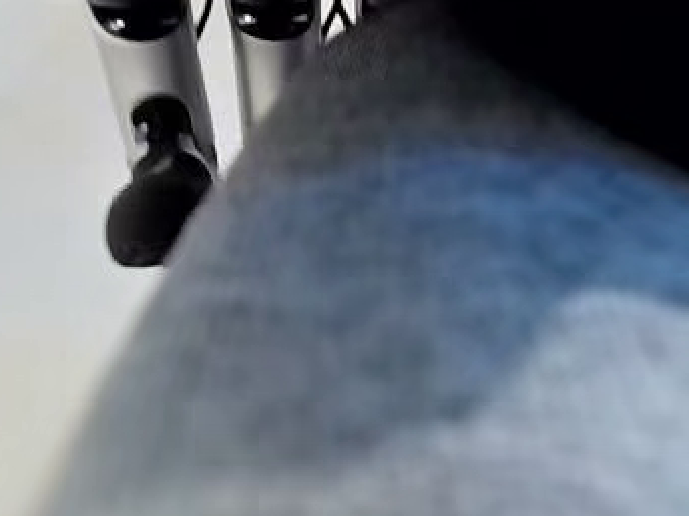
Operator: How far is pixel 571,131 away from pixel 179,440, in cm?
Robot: about 6 cm
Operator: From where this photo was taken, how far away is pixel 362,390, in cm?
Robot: about 6 cm
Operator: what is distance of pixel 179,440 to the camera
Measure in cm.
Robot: about 6 cm
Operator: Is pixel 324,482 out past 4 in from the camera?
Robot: no
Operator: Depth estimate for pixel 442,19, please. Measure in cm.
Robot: about 9 cm
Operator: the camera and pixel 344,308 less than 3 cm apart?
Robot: no
